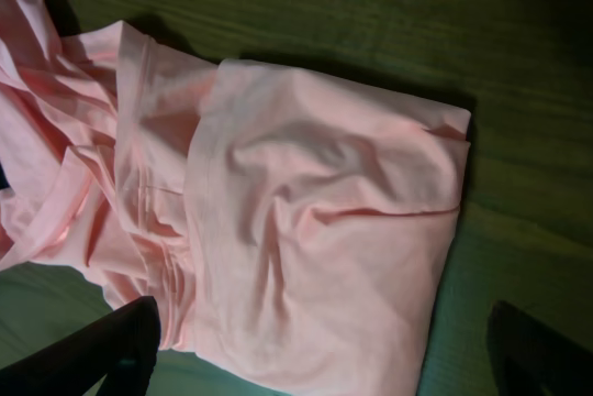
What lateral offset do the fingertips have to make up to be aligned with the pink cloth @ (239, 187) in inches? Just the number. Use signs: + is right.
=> -2.0
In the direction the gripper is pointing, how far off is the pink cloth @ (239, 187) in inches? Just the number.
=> 4.9
